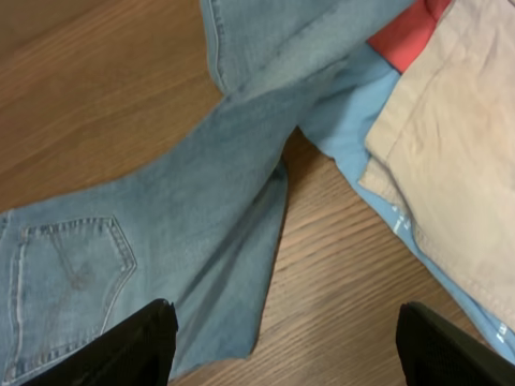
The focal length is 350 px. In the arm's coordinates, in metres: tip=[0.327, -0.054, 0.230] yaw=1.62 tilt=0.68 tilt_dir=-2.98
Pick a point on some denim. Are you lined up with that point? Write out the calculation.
Denim: pixel (165, 234)
Going straight down, the gripper lands at: (310, 291)
Error right in the image ~ -0.114 m
Error up in the image ~ 0.045 m
Image right, in the arm's axes = (cos(yaw), sin(yaw)) = (cos(1.62), sin(1.62)) = (-0.049, 0.999)
Image up, in the arm's axes = (-sin(yaw), cos(yaw)) = (-0.999, -0.049)
Move = error right * image right + error up * image up = -0.114 * (-0.049, 0.999) + 0.045 * (-0.999, -0.049) = (-0.039, -0.116) m
Goal = tip + move = (0.327, -0.054) + (-0.039, -0.116) = (0.288, -0.170) m
Length of the move = sqrt((-0.039)**2 + (-0.116)**2) = 0.122 m
Lined up (within 0.02 m)? 0.122 >= 0.02, so no
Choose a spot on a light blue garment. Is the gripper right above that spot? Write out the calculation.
Light blue garment: pixel (337, 123)
Going straight down, the gripper lands at: (310, 291)
Error right in the image ~ 0.030 m
Error up in the image ~ 0.165 m
Image right, in the arm's axes = (cos(yaw), sin(yaw)) = (cos(1.62), sin(1.62)) = (-0.049, 0.999)
Image up, in the arm's axes = (-sin(yaw), cos(yaw)) = (-0.999, -0.049)
Move = error right * image right + error up * image up = 0.030 * (-0.049, 0.999) + 0.165 * (-0.999, -0.049) = (-0.166, 0.022) m
Goal = tip + move = (0.327, -0.054) + (-0.166, 0.022) = (0.161, -0.032) m
Length of the move = sqrt((-0.166)**2 + 0.022**2) = 0.167 m
Lined up (within 0.02 m)? 0.167 >= 0.02, so no
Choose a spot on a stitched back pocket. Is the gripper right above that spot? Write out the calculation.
Stitched back pocket: pixel (75, 262)
Going straight down, the gripper lands at: (310, 291)
Error right in the image ~ -0.219 m
Error up in the image ~ 0.024 m
Image right, in the arm's axes = (cos(yaw), sin(yaw)) = (cos(1.62), sin(1.62)) = (-0.049, 0.999)
Image up, in the arm's axes = (-sin(yaw), cos(yaw)) = (-0.999, -0.049)
Move = error right * image right + error up * image up = -0.219 * (-0.049, 0.999) + 0.024 * (-0.999, -0.049) = (-0.013, -0.220) m
Goal = tip + move = (0.327, -0.054) + (-0.013, -0.220) = (0.314, -0.274) m
Length of the move = sqrt((-0.013)**2 + (-0.220)**2) = 0.220 m
Lined up (within 0.02 m)? 0.220 >= 0.02, so no
